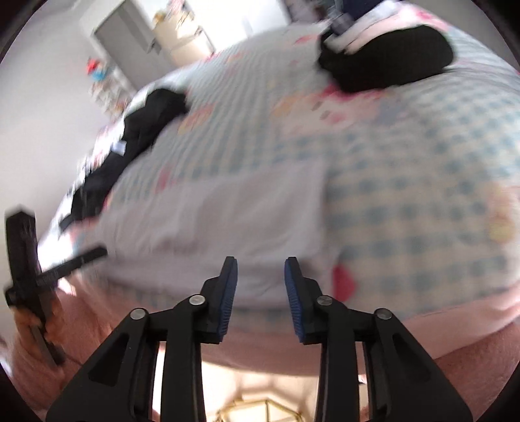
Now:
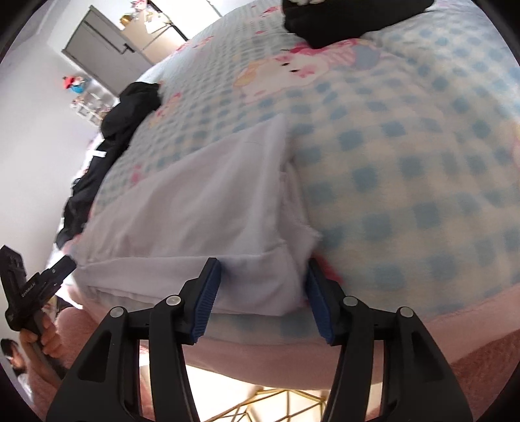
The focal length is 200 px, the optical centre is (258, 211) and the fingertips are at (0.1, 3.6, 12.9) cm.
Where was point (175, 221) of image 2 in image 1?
[223, 228]
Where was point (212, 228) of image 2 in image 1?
[261, 238]
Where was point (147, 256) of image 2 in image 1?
[188, 255]
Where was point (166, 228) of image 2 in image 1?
[213, 233]
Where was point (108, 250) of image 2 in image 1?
[137, 245]
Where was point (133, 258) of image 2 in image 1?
[171, 255]
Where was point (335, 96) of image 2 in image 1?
[360, 148]
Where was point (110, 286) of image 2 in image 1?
[133, 279]
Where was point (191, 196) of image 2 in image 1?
[242, 210]
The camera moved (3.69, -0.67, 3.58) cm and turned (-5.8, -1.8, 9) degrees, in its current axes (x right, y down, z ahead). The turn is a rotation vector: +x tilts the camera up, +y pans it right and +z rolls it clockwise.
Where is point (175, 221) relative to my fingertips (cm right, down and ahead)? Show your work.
In image 1: (223, 228)
Lens distortion: small
With the camera's turn undone = (223, 228) rotated by (5.8, 1.8, -9) degrees = (231, 212)
Disparity in x = 231 - 175 = 56 px
Pixels from centre = 231 - 258 = -27 px
Depth = (focal length × move right - pixels from centre × move ahead) / disparity = (200 × 3.69 - (-27) × 3.58) / 56 = (738 - (-96.66)) / 56 = 834.66 / 56 = 14.9 cm
Right of the camera ≈ -6.6 cm
Down from the camera ≈ 0.8 cm
From the fingertips = (right, down, depth) - fingertips = (-6.6, 0.8, 14.9) - (0.1, 3.6, 12.9) = (-6.7, -2.8, 2.0) cm
If I closed now, would that point be between the fingertips? no
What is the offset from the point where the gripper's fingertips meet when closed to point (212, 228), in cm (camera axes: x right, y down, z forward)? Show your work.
In image 1: (261, 238)
Lens distortion: small
With the camera's turn undone = (261, 238) rotated by (5.8, 1.8, -9) degrees = (270, 216)
Disparity in x = 270 - 212 = 58 px
Pixels from centre = 270 - 258 = 12 px
Depth = (focal length × move right - pixels from centre × move ahead) / disparity = (200 × 3.69 - 12 × 3.58) / 58 = (738 - 42.96) / 58 = 695.04 / 58 = 12.0 cm
Right of the camera = (x - centre x) × depth / focal length = (212 - 258) × 12.0 / 200 = -2.8 cm
Down from the camera = (y - centre y) × depth / focal length = (228 - 211) × 12.0 / 200 = 1.0 cm
From the fingertips = (right, down, depth) - fingertips = (-2.8, 1.0, 12.0) - (0.1, 3.6, 12.9) = (-2.9, -2.6, -0.9) cm
If I closed now, would that point be between the fingertips? no
